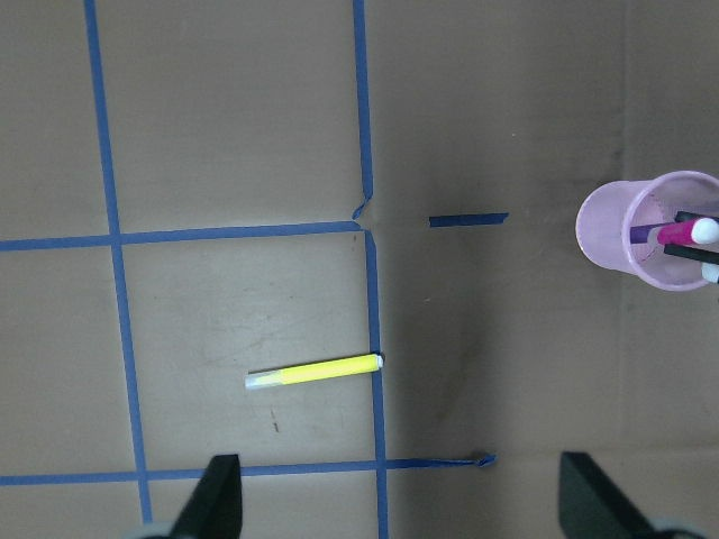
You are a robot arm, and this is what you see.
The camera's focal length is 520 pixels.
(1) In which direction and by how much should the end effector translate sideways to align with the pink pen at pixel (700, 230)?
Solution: Right: 21.1 cm.
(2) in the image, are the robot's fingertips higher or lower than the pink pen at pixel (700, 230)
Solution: Lower.
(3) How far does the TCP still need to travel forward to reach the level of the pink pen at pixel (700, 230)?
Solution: 18.9 cm.
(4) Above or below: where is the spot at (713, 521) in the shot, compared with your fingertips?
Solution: Below.
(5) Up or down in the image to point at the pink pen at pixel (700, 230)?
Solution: Up.
